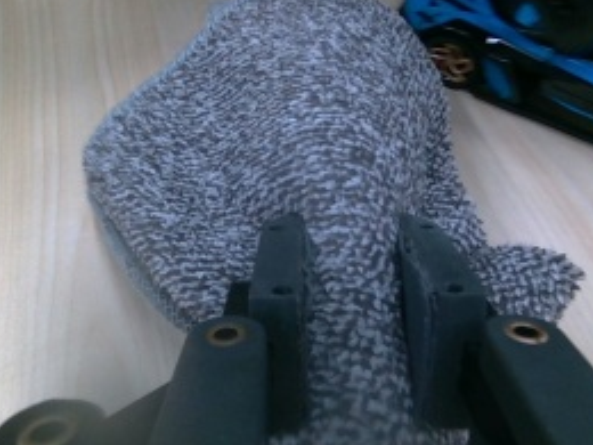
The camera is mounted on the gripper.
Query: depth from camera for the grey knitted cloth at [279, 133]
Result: 11.4 cm.
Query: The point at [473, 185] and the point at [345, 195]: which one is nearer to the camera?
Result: The point at [345, 195].
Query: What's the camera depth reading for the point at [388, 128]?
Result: 12.0 cm.
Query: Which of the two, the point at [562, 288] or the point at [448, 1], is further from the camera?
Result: The point at [448, 1].
